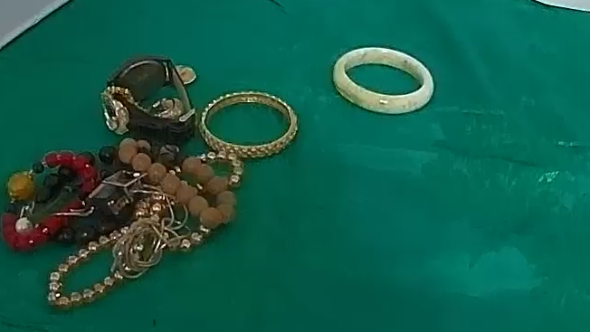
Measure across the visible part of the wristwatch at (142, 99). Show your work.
Real span ≈ 6.2 cm
Edges: (101, 99), (190, 99)
Span in pixels = 190 − 101 = 89 px
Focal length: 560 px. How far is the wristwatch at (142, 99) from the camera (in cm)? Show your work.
Depth = focal length × real span / span in pixels = 560 × 6.2 / 89 = 39.0 cm
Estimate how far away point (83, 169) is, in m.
0.335
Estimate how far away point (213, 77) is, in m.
0.426
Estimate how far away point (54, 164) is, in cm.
33.7
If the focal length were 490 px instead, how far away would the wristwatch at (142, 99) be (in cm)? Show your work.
Depth = focal length × real span / span in pixels = 490 × 6.2 / 89 = 34.1 cm
